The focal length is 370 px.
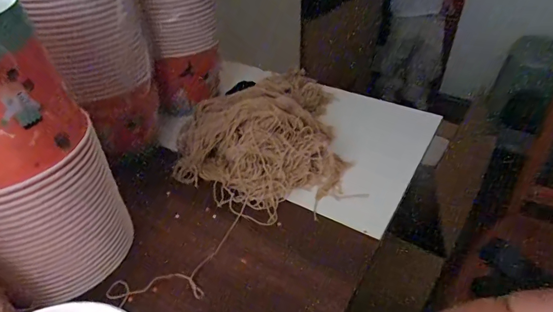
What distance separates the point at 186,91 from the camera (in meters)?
0.665

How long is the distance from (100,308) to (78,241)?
0.626ft

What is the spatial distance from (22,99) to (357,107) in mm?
603

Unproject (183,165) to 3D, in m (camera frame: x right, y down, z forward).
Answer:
(-0.151, 0.015, 0.601)

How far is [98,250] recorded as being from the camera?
0.464 metres

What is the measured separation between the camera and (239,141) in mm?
550

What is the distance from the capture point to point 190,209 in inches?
21.07

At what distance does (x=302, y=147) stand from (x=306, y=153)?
0.041 feet

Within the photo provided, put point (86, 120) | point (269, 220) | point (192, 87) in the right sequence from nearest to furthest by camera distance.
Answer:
point (86, 120) → point (269, 220) → point (192, 87)

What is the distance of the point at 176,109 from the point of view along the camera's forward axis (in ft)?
2.139

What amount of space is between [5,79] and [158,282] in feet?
0.898

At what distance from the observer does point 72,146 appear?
375 mm

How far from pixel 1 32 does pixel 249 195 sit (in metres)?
0.342

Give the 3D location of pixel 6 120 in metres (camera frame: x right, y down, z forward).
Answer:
(-0.224, -0.029, 0.305)

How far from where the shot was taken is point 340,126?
727mm

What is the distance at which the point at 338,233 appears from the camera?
510 millimetres

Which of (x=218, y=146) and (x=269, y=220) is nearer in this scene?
(x=269, y=220)

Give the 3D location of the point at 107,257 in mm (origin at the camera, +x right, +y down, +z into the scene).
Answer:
(-218, 131, 476)

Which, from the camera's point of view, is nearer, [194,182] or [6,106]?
[6,106]

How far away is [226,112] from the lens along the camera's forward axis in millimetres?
586

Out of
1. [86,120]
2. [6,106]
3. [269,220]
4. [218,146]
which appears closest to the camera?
[6,106]

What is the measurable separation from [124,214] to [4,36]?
0.266m

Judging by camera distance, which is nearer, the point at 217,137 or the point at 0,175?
the point at 0,175
